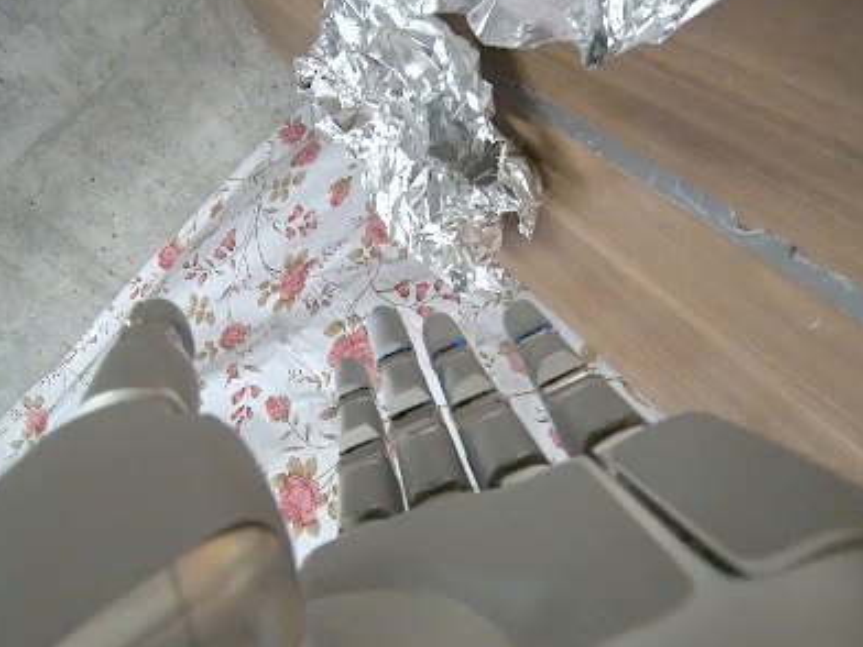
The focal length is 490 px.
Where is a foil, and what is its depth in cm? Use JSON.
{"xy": [481, 181], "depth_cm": 34.8}
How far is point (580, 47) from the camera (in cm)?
23.4
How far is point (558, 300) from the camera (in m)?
0.50
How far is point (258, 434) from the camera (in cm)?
66.2
